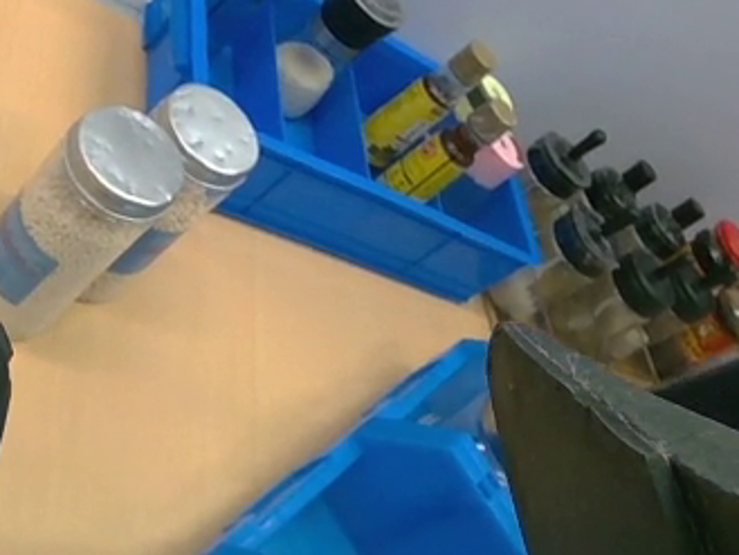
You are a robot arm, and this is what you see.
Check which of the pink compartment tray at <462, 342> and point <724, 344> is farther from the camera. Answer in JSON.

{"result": null}

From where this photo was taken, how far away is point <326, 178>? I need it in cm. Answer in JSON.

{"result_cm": 61.7}

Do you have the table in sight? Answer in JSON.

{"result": true}

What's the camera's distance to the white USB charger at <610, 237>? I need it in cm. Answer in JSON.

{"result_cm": null}

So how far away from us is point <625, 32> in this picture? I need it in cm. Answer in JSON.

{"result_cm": 81.4}

